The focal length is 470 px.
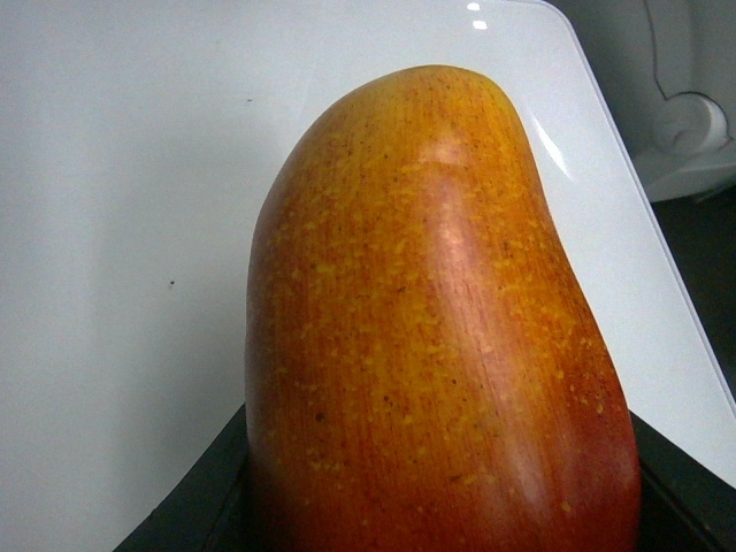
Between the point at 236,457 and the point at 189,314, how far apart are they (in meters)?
0.072

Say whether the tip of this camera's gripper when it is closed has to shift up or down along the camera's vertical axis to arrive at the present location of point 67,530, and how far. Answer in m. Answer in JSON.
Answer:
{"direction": "down", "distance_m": 0.036}

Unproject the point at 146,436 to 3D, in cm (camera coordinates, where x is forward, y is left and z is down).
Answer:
(12.1, 6.1, 3.9)

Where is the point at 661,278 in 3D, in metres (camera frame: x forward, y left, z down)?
(0.201, -0.124, -0.003)

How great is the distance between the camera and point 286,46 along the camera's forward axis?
17.6 cm

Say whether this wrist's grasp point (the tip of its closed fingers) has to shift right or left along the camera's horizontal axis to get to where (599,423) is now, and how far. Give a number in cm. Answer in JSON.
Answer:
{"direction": "right", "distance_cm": 2.1}

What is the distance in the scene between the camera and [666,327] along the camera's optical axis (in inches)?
7.61

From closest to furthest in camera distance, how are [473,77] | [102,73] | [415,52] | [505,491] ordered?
1. [505,491]
2. [473,77]
3. [102,73]
4. [415,52]

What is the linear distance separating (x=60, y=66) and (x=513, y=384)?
16.8cm

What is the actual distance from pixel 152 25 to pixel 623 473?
0.616ft

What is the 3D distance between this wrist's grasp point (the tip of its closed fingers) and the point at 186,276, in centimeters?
7.9

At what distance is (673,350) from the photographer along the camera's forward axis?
0.625ft

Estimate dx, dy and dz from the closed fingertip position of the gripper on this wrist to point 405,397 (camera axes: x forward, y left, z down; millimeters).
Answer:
(-44, 5, -9)

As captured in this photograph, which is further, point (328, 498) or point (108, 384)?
point (108, 384)

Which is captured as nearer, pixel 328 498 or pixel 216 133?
pixel 328 498

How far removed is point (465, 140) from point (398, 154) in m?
0.010

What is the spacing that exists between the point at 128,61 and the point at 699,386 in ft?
0.810

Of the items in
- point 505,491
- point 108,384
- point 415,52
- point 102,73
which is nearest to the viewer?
point 505,491

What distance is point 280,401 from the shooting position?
0.061 metres

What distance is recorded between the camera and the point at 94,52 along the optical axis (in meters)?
0.151

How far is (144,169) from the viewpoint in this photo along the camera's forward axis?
0.473 feet

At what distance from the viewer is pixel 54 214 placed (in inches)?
5.20

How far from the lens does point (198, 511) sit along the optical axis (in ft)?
0.209

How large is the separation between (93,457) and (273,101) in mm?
125

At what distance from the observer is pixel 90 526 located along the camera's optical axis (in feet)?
0.369

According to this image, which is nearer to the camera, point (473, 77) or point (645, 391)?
point (473, 77)

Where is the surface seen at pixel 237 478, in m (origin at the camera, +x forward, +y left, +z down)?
(0.069, 0.021, 0.029)
